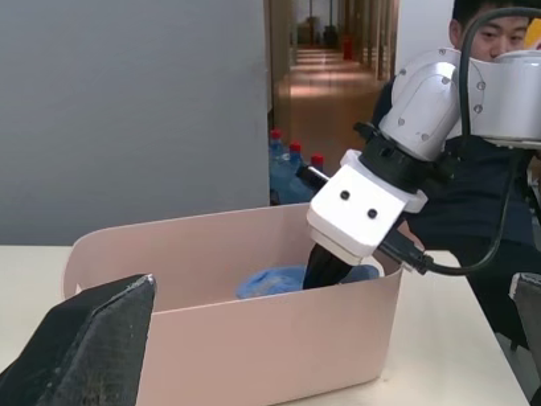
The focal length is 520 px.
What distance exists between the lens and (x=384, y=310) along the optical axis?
1.155 ft

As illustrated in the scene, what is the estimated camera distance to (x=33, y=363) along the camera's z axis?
6.5cm

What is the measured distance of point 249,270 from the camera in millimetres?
477

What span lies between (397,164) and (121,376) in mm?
276

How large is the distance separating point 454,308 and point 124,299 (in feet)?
1.457

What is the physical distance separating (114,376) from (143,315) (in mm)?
17

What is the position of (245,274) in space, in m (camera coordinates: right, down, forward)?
(-0.022, 0.066, 0.477)

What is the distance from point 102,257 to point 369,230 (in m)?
0.232

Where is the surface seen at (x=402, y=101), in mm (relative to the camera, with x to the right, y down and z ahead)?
(84, -64, 335)

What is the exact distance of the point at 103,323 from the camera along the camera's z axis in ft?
0.244

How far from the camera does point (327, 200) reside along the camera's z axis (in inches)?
12.69

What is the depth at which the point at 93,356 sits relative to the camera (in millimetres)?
70

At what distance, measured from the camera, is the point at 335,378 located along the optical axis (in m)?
0.362

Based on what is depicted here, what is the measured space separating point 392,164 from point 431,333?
0.184 meters

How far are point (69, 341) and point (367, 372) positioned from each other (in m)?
0.335

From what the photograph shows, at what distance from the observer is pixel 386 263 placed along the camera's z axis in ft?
1.242

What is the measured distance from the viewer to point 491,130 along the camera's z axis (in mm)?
306

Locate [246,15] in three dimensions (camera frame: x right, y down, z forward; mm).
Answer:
(-28, -228, 657)

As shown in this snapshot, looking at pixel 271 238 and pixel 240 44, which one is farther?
pixel 240 44
